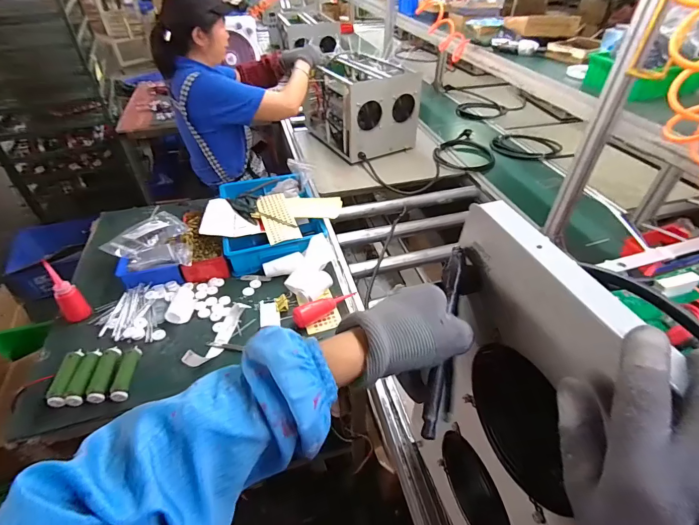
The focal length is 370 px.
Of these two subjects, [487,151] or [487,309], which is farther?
[487,151]

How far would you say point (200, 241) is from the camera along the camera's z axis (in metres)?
1.058

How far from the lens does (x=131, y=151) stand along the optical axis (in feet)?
6.278

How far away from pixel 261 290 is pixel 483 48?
3.780 ft

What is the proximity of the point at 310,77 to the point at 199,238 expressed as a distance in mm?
1042

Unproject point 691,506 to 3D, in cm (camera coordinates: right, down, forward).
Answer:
(14.7, 10.5, 15.7)

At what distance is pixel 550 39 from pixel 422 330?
4.621ft

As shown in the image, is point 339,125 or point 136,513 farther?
point 339,125

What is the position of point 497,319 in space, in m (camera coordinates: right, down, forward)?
(0.137, 0.052, 0.337)

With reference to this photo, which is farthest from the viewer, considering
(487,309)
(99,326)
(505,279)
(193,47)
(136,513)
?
(193,47)

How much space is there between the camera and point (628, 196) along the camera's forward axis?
1.337 m

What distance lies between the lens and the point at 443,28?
144.1 centimetres

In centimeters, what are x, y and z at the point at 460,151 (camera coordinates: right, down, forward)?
(48.7, -48.7, 160.7)

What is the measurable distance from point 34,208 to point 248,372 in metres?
2.636

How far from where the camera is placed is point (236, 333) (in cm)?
85.3

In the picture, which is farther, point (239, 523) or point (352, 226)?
point (352, 226)

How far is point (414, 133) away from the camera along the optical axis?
5.266 feet

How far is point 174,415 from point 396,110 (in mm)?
1469

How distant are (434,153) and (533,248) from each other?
4.619 feet

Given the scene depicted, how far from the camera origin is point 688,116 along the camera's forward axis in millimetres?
543

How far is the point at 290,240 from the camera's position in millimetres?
982

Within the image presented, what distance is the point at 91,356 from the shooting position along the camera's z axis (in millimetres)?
761

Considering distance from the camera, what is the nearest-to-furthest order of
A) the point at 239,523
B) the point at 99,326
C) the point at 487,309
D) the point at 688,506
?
the point at 688,506
the point at 487,309
the point at 99,326
the point at 239,523
